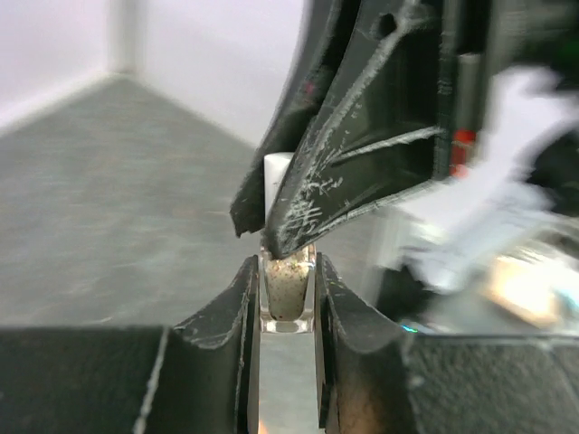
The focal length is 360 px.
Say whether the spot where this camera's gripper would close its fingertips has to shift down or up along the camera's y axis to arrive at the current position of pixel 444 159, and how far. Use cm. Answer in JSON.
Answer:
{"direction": "up", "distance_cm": 4.1}

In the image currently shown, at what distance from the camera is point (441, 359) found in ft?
0.116

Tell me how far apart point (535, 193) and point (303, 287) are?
431 millimetres

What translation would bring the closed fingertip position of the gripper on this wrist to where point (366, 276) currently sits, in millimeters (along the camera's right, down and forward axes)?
(145, 97, 556)

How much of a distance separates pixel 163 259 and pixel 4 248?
0.698 ft

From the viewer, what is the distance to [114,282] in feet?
1.700

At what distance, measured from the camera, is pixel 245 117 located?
0.855 metres

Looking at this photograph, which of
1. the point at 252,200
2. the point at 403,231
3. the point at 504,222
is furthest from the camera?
the point at 403,231

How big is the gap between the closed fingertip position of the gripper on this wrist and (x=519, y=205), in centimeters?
41.7

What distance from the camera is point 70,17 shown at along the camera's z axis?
25.95 inches

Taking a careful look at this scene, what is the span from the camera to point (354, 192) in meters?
0.136

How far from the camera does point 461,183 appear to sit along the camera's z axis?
2.604 ft

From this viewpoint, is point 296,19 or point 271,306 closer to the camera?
point 271,306

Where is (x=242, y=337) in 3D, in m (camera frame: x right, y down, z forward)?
(-0.012, 0.027, 0.079)

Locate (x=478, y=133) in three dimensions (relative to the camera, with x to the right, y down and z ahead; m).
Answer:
(0.072, -0.033, 0.139)

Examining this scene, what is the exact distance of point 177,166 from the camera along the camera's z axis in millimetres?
708

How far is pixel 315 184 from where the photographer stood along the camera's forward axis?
0.399 feet

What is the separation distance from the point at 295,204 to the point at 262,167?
0.019 metres

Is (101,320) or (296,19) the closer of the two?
(101,320)

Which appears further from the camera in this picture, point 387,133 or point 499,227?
point 499,227

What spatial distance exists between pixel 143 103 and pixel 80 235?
37.6cm

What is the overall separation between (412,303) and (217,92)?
63.1cm

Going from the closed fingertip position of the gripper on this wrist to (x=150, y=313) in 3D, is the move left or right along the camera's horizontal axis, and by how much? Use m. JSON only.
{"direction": "left", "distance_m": 0.206}

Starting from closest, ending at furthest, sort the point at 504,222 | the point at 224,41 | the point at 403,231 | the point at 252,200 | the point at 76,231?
1. the point at 252,200
2. the point at 504,222
3. the point at 76,231
4. the point at 224,41
5. the point at 403,231

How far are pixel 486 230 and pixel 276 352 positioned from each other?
1.148ft

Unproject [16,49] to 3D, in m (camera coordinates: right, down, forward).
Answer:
(-0.470, -0.286, 0.595)

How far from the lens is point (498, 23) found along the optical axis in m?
0.119
